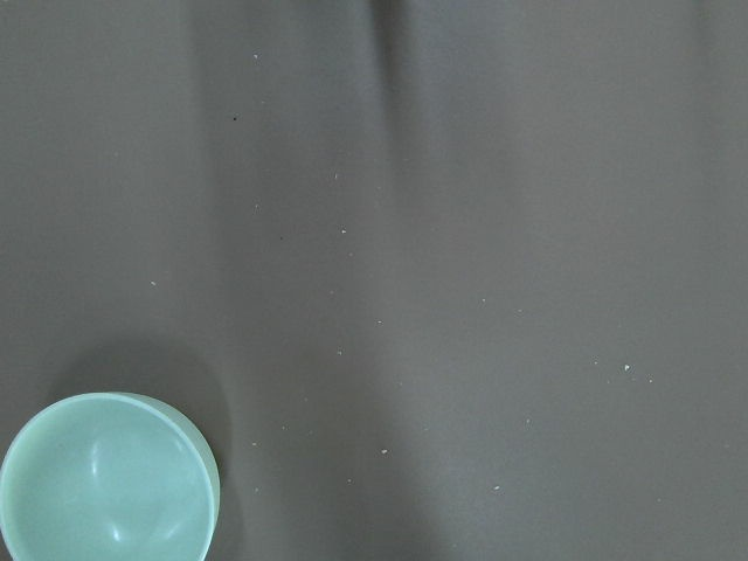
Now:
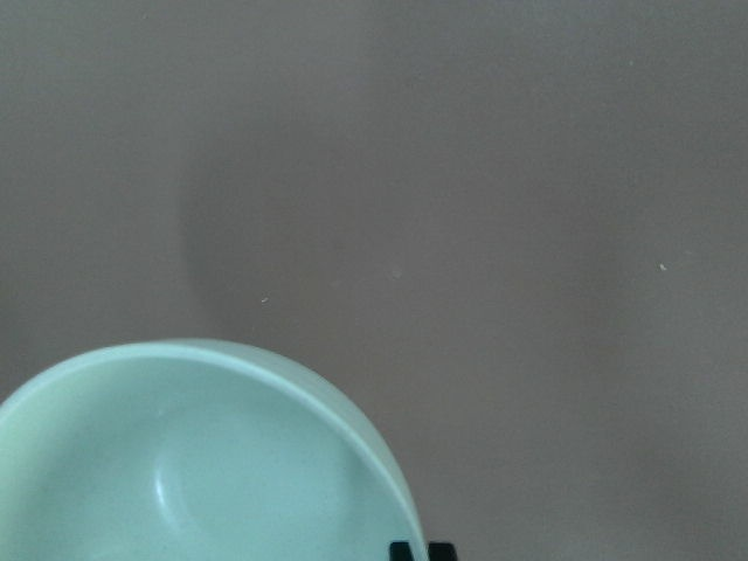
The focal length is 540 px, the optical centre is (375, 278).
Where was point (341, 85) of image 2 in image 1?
out of view
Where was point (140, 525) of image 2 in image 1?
out of view
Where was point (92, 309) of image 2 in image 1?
out of view
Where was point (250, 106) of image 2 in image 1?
out of view
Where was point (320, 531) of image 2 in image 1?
out of view
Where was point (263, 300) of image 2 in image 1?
out of view
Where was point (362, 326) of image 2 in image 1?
out of view
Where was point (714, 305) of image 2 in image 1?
[184, 303]
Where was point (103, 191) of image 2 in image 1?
out of view
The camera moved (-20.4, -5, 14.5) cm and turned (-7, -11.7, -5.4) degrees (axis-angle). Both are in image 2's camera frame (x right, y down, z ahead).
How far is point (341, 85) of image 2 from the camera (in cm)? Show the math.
Match in image 1: out of view, so can't triangulate
Depth ≈ 27.6 cm
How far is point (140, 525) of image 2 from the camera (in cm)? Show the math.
Match in image 1: out of view, so can't triangulate
Depth ≈ 19.7 cm
